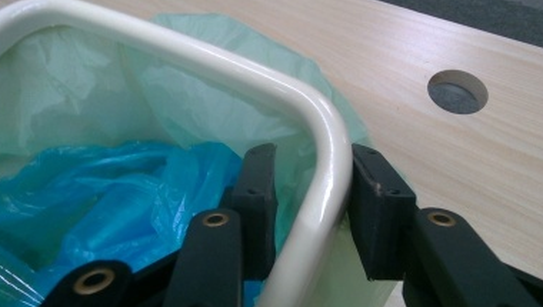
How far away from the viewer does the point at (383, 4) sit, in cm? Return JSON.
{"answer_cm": 33.0}
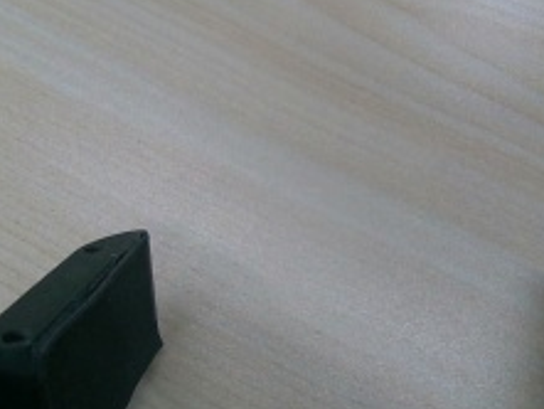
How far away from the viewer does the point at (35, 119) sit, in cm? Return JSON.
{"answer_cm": 13.1}
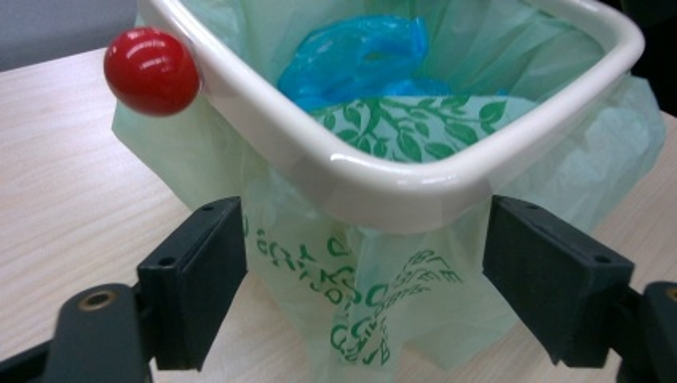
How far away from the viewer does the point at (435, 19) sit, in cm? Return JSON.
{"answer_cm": 20.2}
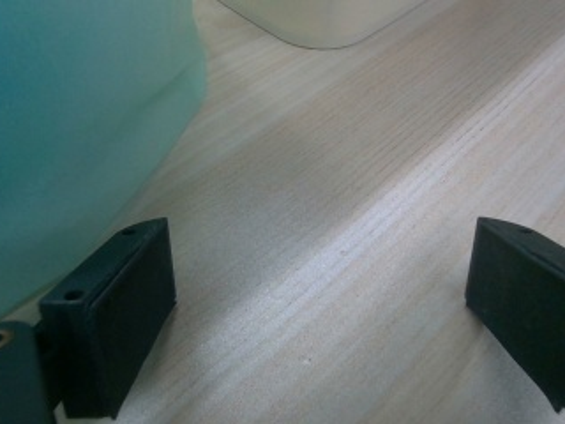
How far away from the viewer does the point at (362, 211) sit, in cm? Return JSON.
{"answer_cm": 11.7}
